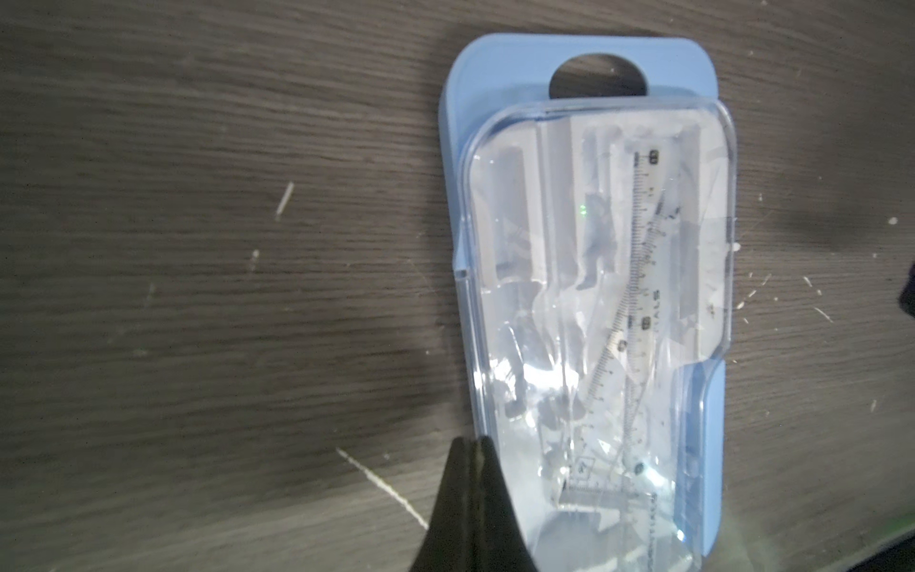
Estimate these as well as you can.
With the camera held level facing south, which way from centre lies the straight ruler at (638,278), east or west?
West
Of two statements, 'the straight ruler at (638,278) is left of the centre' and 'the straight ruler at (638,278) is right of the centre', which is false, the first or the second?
The first
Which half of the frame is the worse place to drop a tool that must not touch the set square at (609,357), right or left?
Right
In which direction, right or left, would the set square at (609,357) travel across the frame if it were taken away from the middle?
Right
